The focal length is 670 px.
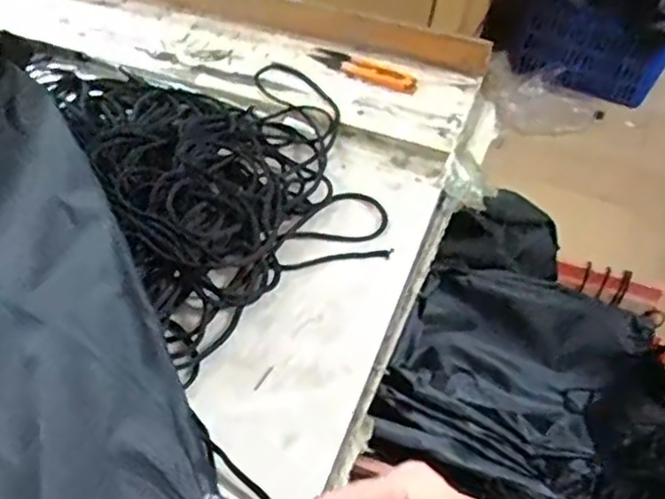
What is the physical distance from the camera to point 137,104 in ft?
1.758

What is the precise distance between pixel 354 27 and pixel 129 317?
396 mm

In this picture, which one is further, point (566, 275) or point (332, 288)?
point (566, 275)

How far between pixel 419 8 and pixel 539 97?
0.529 m

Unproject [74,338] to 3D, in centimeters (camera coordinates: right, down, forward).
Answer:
(-10.8, 3.7, 27.6)

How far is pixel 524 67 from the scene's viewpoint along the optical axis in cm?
178.2

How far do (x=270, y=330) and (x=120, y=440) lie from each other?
6.62 inches

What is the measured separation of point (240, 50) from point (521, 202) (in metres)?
0.520

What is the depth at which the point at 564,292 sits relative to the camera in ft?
3.204

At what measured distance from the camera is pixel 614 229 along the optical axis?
1.531 m

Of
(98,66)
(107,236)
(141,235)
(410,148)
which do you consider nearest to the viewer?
(107,236)

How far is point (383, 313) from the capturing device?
438mm

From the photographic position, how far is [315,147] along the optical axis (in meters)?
0.528

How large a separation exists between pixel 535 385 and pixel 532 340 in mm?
69

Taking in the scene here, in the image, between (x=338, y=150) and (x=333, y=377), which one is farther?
(x=338, y=150)

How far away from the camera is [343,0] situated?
4.577 ft

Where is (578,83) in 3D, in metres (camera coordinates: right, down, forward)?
(0.643, -0.435, 1.784)

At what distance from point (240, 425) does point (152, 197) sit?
0.547 feet

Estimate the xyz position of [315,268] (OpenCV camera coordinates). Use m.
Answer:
(-0.012, 0.012, 0.450)

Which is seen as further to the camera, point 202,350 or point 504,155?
point 504,155

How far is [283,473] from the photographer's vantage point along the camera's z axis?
1.213 feet

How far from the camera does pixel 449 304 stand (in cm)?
90.2

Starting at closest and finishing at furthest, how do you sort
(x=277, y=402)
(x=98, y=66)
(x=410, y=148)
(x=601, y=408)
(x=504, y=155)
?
(x=277, y=402) → (x=410, y=148) → (x=98, y=66) → (x=601, y=408) → (x=504, y=155)
